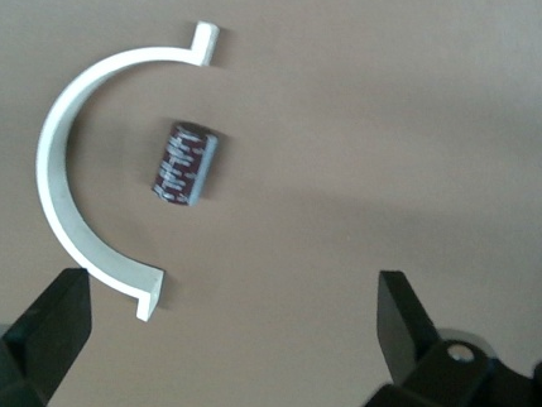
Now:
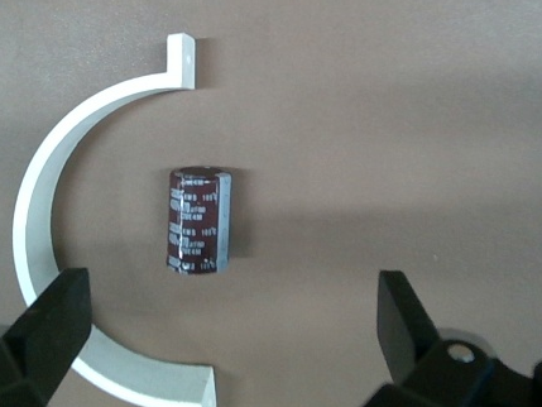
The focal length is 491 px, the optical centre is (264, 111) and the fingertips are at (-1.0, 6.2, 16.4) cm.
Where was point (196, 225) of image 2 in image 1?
[183, 168]
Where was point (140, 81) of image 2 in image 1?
[169, 51]
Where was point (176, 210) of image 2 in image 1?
[170, 153]
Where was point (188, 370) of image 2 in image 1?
[145, 269]
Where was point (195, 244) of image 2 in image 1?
[178, 182]
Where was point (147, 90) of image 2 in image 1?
[172, 59]
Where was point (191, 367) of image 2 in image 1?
[147, 267]
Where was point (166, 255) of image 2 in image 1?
[152, 183]
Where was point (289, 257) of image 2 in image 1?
[243, 209]
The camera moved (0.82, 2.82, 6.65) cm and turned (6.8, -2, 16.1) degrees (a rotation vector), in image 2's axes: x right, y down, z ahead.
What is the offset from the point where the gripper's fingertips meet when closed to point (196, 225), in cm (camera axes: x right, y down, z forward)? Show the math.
Match in image 1: (183, 168)
Lens distortion: small
Corrected for the turn = (183, 168) rotated by (-6.8, 2, -16.1) degrees = (226, 245)
Shift in x = 226 - 196 = 30 px
Pixels from centre = 226 - 264 = -38 px
Depth = (focal length × move right - pixels from centre × move ahead) / shift = (491 × 0.82 - (-38) × 6.65) / 30 = (402.62 - (-252.7)) / 30 = 655.32 / 30 = 21.8 cm
Right of the camera = (x - centre x) × depth / focal length = (196 - 264) × 21.8 / 491 = -3.0 cm
Down from the camera = (y - centre y) × depth / focal length = (225 - 111) × 21.8 / 491 = 5.1 cm
Offset = (right, down, depth) - fingertips = (-3.0, 5.1, 21.8) - (-1.0, 6.2, 16.4) = (-2.0, -1.1, 5.4) cm
Is that point where the fingertips would close? no
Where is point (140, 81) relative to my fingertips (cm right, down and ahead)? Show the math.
Match in image 1: (169, 51)
Lens distortion: small
Corrected for the turn = (169, 51) rotated by (-6.8, 2, -16.1) degrees = (182, 135)
Shift in y = 135 - 81 = 54 px
Pixels from centre = 135 - 111 = 24 px
Depth = (focal length × move down - pixels from centre × move ahead) / shift = (491 × 2.82 - 24 × 6.65) / 54 = (1384.62 - 159.6) / 54 = 1225.02 / 54 = 22.7 cm
Right of the camera = (x - centre x) × depth / focal length = (140 - 264) × 22.7 / 491 = -5.7 cm
Down from the camera = (y - centre y) × depth / focal length = (81 - 111) × 22.7 / 491 = -1.4 cm
Offset = (right, down, depth) - fingertips = (-5.7, -1.4, 22.7) - (-1.0, 6.2, 16.4) = (-4.7, -7.6, 6.3) cm
Is that point where the fingertips would close? no
